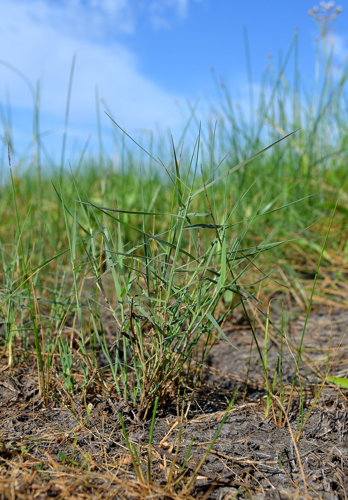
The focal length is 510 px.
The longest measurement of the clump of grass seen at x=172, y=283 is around 28.0 centimeters.
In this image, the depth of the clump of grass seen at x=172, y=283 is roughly 49.4 centimeters.
